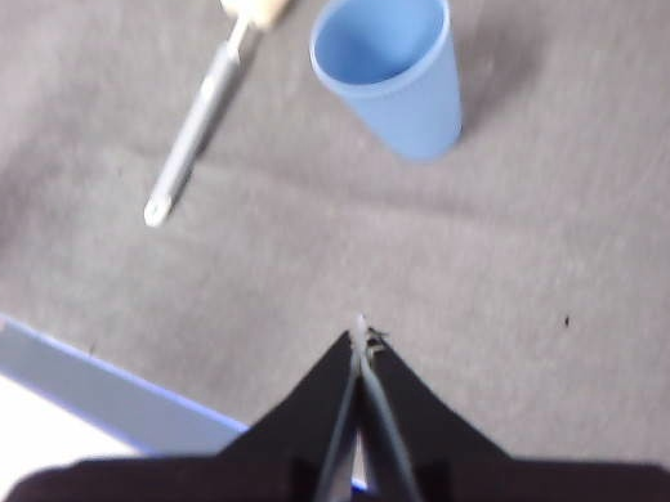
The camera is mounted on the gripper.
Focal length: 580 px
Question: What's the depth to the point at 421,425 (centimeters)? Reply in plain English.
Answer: In this image, the depth of the point at 421,425 is roughly 8.9 cm.

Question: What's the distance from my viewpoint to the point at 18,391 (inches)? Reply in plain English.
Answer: The range from the camera to the point at 18,391 is 18.8 in.

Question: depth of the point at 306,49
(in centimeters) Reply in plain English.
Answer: The camera is separated from the point at 306,49 by 49.1 cm.

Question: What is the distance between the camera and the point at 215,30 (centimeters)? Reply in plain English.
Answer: In this image, the depth of the point at 215,30 is roughly 54.3 cm.

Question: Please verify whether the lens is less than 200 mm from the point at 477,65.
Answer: no

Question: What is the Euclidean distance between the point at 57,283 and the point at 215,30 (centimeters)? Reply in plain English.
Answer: Between the point at 57,283 and the point at 215,30, the distance is 26.7 cm.

